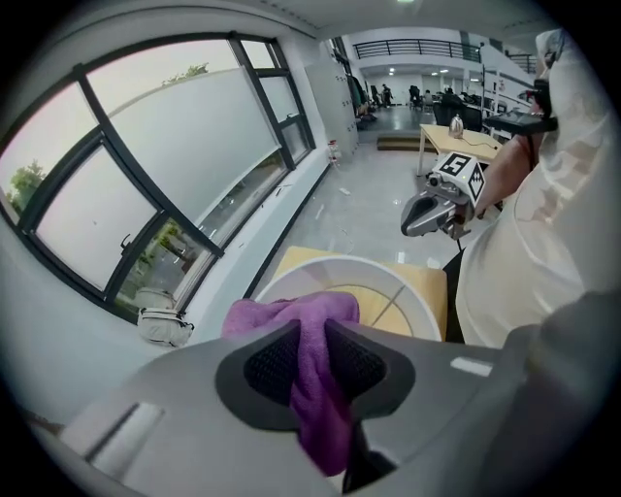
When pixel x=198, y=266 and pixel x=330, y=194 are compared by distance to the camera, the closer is pixel x=198, y=266.
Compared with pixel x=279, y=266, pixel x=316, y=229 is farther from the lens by 1.15 m.
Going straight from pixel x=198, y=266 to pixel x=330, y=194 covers 1.93 m.
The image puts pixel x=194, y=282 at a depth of 1.17 m.
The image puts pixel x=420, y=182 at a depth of 1.72 m.
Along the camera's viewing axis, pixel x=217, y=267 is 1.28 m out.
